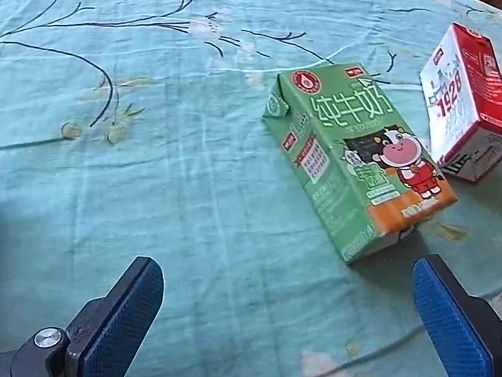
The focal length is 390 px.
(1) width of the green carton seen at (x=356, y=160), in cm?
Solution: About 5.3 centimeters across.
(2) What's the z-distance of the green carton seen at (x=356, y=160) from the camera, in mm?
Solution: About 148 millimeters from the camera.
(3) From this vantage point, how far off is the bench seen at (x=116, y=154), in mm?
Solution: About 159 millimeters from the camera.
